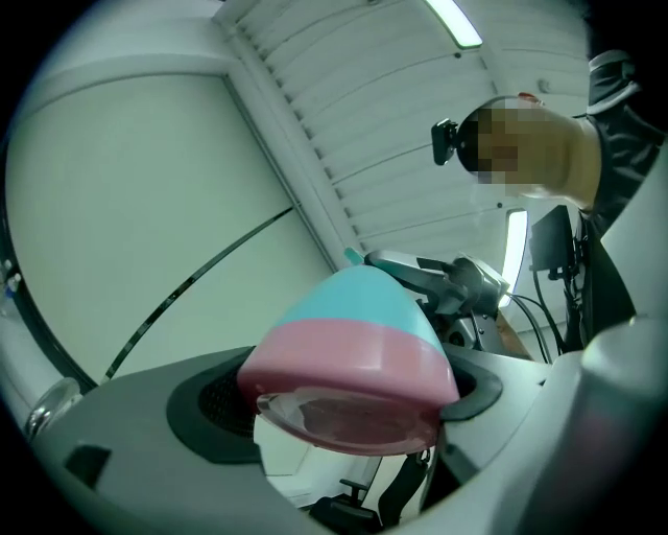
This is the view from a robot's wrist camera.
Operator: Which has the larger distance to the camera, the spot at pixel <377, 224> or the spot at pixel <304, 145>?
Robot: spot at pixel <377, 224>
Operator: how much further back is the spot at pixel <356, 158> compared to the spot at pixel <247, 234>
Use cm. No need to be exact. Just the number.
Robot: 33
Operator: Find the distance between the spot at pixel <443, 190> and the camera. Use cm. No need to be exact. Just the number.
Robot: 130
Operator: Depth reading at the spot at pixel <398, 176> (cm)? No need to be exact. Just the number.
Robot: 138
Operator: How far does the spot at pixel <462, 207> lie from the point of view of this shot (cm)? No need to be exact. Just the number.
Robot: 131
